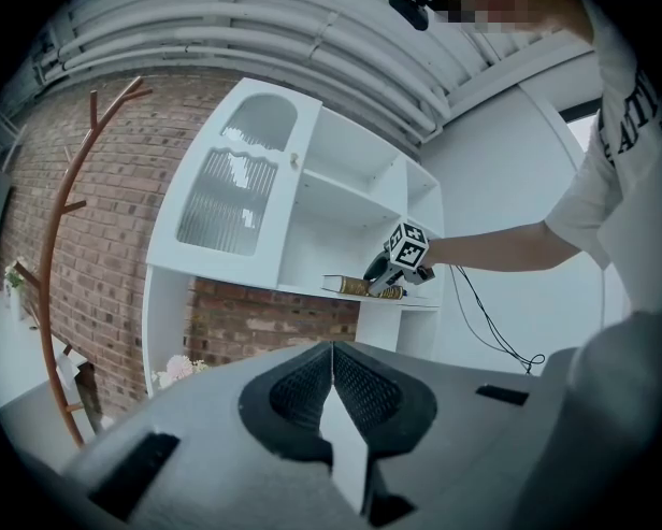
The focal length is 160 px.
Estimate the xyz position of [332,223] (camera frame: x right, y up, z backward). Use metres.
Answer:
(0.007, 0.185, -0.700)

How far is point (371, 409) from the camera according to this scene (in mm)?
68

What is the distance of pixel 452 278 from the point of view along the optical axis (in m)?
0.890

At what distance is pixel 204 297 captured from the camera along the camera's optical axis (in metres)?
0.529

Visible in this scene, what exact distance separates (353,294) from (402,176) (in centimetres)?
53.1

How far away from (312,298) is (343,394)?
635 millimetres

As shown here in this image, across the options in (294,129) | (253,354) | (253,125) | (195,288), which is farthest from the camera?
(253,354)

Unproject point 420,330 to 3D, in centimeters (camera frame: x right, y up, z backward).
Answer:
(42.6, -31.4, -68.7)

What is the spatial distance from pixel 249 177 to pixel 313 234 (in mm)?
356

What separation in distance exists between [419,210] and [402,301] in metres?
0.575

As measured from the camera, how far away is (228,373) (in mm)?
65

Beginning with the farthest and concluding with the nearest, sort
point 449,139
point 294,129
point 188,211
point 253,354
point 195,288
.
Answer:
1. point 449,139
2. point 253,354
3. point 195,288
4. point 294,129
5. point 188,211

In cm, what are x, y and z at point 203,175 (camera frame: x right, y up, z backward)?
(-29.4, 20.6, -28.8)

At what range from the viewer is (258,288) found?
0.622 m

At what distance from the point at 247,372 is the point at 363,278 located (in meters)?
0.443

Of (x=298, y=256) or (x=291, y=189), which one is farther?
(x=298, y=256)

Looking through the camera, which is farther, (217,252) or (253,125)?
(253,125)

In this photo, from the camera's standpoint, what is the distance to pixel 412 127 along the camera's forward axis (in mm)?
983

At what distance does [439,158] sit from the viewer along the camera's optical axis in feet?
3.507

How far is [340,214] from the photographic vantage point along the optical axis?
0.633m

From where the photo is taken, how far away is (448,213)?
976 millimetres

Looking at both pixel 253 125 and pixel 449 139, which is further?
pixel 449 139

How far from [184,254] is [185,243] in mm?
23
